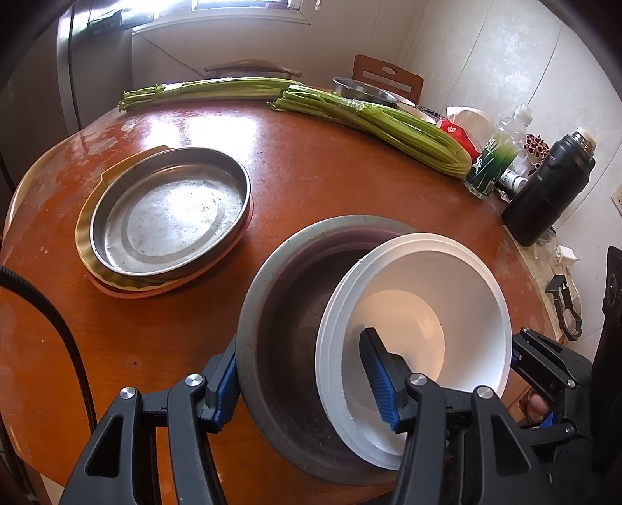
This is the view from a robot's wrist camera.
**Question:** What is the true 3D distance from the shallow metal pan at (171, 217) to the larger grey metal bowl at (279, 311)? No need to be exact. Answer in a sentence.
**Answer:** The vector from the shallow metal pan at (171, 217) to the larger grey metal bowl at (279, 311) has a length of 13 centimetres.

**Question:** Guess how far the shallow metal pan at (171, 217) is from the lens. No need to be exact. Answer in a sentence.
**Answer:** The shallow metal pan at (171, 217) appears at a camera distance of 17 centimetres.

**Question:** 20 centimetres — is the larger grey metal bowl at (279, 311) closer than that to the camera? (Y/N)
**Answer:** Y

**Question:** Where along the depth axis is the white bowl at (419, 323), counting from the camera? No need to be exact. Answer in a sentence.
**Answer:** Seen from the camera, the white bowl at (419, 323) lies at a depth of 13 centimetres.

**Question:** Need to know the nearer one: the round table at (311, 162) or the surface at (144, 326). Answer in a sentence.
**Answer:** Between the round table at (311, 162) and the surface at (144, 326), the one that comes first in depth is the surface at (144, 326).

